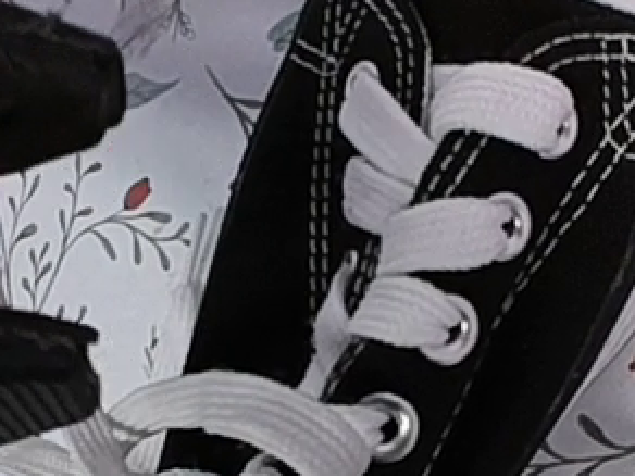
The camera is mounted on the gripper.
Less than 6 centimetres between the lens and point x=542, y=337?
no

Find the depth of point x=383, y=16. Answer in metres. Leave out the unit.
0.123

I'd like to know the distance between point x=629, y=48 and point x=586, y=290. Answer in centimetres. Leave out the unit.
3.7

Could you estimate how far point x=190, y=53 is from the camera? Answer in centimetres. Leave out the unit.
20.3

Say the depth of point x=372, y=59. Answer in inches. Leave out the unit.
5.0

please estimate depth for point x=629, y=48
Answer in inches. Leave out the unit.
3.9

